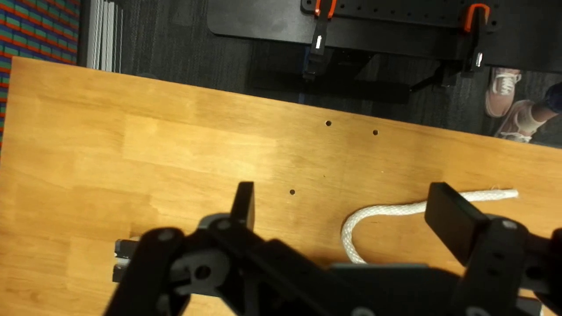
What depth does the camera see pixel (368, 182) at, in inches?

21.7 inches

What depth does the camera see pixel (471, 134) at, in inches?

21.2 inches

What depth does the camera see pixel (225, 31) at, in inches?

20.0 inches

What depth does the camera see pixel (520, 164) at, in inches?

21.1 inches

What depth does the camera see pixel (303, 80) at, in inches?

51.0 inches

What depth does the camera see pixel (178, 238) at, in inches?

4.2 inches

